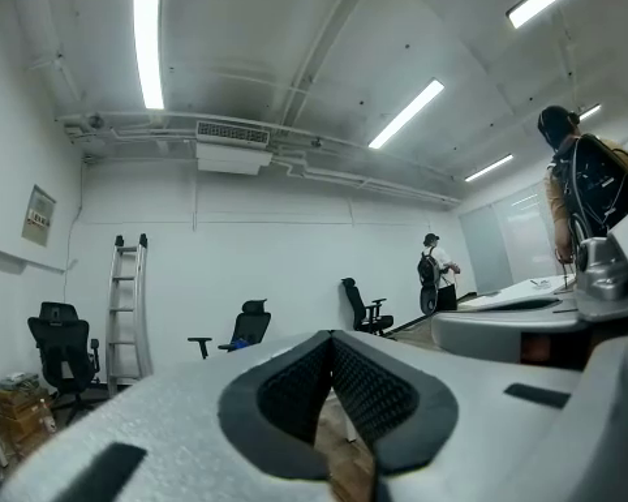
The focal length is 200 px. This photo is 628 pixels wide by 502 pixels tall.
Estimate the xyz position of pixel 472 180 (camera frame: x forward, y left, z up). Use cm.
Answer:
(446.1, -459.7, 198.2)

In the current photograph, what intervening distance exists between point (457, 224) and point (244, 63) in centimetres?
640.9

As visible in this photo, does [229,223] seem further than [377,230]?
No

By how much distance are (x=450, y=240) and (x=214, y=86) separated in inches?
250.50

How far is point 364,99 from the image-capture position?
7.953 feet

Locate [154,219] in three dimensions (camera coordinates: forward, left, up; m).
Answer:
(2.259, 2.164, 0.377)

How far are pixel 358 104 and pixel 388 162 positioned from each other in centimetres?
169.9

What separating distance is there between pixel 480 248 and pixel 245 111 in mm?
6287

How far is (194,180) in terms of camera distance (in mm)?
2590

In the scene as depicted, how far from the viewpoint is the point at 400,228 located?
13.584 feet

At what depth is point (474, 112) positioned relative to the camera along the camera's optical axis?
254.7cm

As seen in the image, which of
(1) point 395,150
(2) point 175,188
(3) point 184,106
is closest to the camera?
(3) point 184,106

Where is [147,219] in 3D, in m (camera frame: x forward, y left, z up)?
(2.219, 2.248, 0.372)

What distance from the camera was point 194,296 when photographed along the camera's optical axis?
2.316 metres

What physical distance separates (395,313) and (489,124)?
15.043 feet

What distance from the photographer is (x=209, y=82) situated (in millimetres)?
1732

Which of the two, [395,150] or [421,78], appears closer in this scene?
[421,78]

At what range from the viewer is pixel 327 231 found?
336.6 centimetres

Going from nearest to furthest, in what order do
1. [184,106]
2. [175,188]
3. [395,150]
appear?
[184,106], [175,188], [395,150]

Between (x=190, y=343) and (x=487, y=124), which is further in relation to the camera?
(x=487, y=124)

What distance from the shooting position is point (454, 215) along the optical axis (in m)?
5.215

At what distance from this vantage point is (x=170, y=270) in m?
2.246

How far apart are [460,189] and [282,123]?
549.5cm
